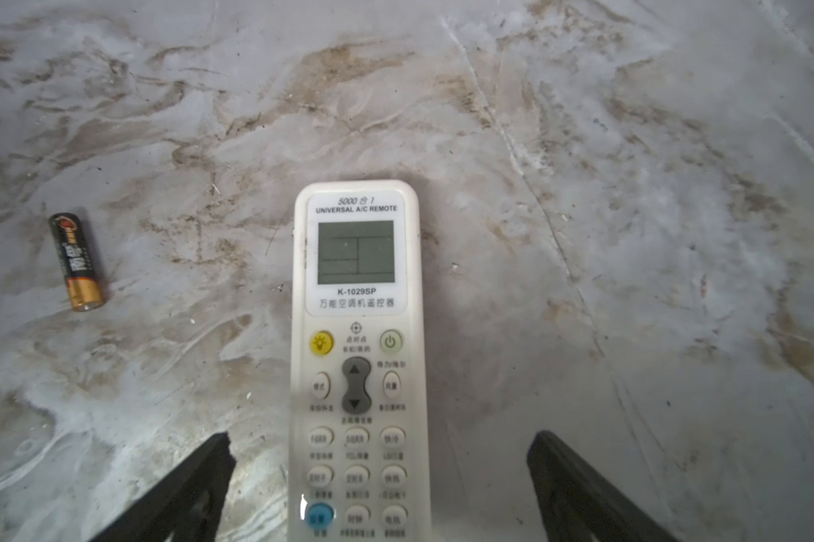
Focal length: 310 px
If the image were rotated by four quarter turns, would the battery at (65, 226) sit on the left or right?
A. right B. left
B
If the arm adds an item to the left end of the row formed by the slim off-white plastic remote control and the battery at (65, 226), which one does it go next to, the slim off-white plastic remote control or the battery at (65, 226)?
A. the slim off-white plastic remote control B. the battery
B
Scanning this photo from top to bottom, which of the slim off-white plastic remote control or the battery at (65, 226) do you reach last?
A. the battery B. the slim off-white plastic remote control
B
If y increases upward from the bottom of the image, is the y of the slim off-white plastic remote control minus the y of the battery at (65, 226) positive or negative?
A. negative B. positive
A
